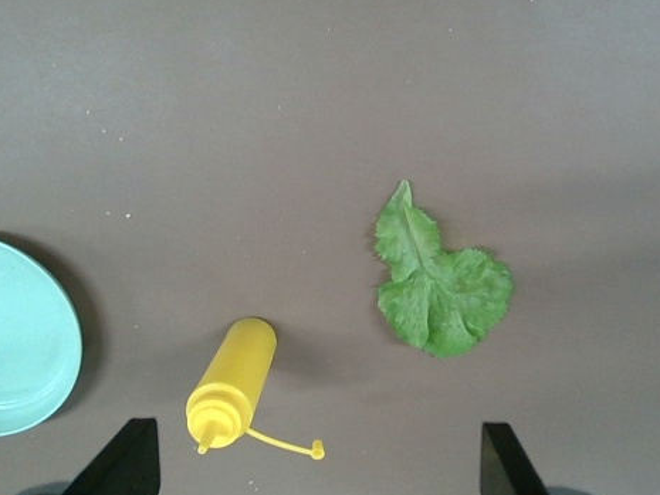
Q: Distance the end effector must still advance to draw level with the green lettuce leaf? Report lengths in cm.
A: About 34.2 cm
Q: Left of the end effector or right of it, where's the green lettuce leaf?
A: Right
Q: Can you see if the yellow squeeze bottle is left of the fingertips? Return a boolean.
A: True
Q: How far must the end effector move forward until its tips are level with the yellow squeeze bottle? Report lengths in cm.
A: About 21.1 cm
